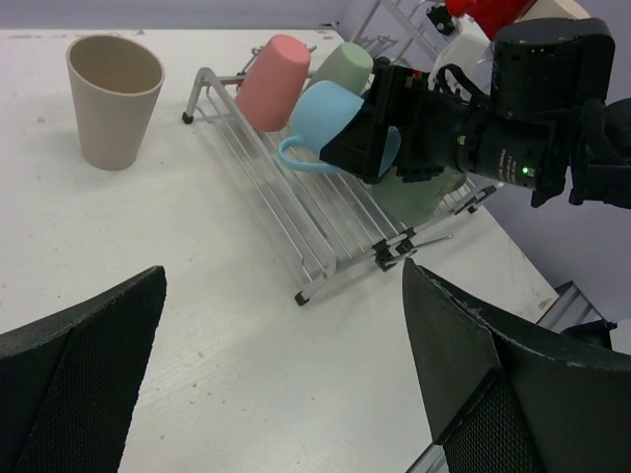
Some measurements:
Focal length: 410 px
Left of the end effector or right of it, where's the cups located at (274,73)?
Confirmed: left.
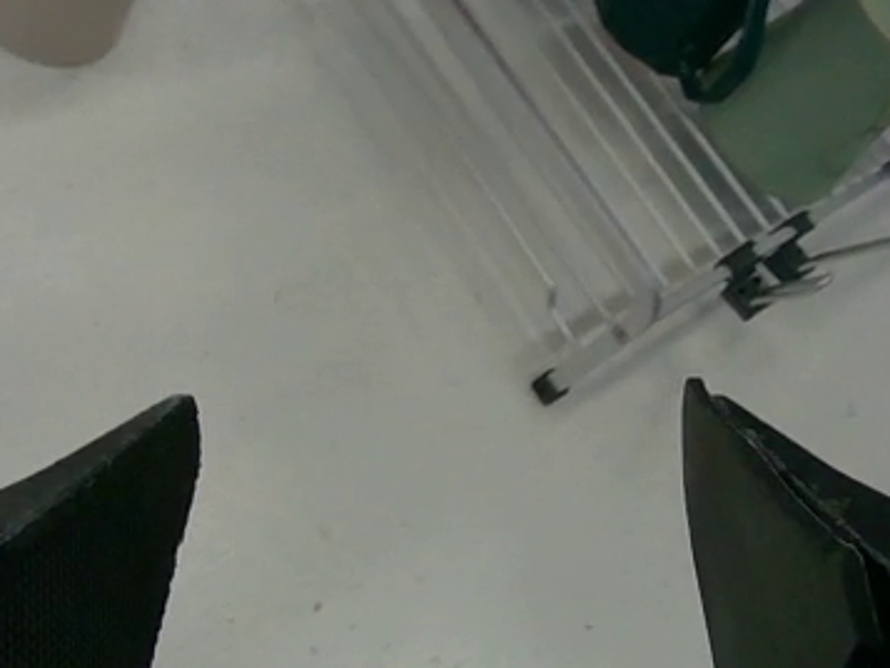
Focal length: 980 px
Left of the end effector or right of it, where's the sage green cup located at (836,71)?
Confirmed: right.
